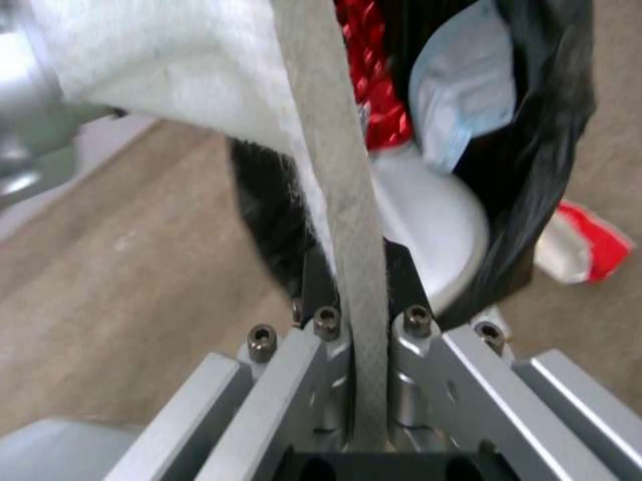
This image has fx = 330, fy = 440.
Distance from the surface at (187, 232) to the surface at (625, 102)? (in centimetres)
87.9 cm
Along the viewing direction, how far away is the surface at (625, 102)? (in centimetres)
60.0 cm
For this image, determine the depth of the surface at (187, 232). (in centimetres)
72.0 cm
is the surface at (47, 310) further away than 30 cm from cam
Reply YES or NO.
YES
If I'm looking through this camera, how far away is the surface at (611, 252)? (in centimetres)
49.0 cm
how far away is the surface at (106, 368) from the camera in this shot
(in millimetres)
640 mm
